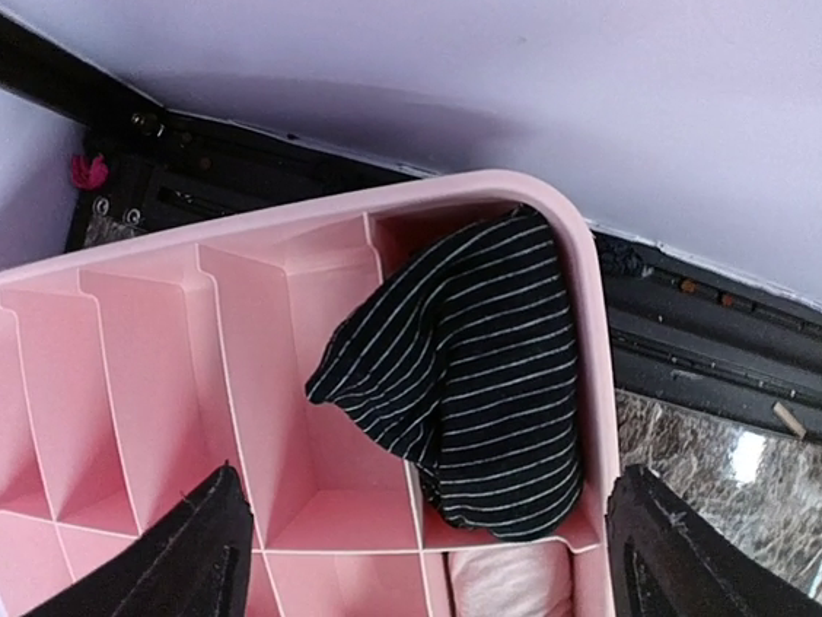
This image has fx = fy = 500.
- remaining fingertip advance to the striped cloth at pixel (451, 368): 0.05 meters
